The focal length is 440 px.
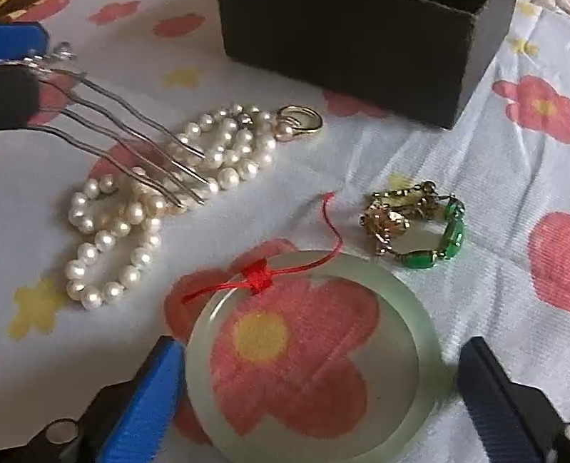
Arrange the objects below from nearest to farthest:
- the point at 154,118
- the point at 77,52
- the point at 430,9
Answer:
the point at 430,9, the point at 154,118, the point at 77,52

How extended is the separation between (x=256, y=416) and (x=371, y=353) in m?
0.037

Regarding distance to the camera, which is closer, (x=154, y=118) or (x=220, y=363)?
(x=220, y=363)

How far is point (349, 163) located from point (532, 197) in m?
0.075

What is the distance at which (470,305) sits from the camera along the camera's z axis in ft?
0.420

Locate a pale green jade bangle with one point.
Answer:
(382, 456)

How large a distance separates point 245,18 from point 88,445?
19.1 centimetres

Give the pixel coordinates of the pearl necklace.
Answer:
(153, 199)

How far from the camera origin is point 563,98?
0.196 metres

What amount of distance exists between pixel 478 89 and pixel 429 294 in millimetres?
126

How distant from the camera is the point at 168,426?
111 mm

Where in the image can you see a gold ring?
[298, 122]

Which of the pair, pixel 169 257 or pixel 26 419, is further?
pixel 169 257

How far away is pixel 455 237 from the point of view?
0.441 feet

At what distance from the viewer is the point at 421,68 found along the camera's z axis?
0.162 meters

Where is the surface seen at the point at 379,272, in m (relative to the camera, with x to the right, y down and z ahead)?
(0.030, 0.013, 0.135)

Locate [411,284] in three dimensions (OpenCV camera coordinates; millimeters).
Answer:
(40, 17, 135)

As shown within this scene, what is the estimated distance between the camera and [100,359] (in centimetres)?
12.4

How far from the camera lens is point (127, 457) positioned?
78mm

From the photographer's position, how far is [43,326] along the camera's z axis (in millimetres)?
132
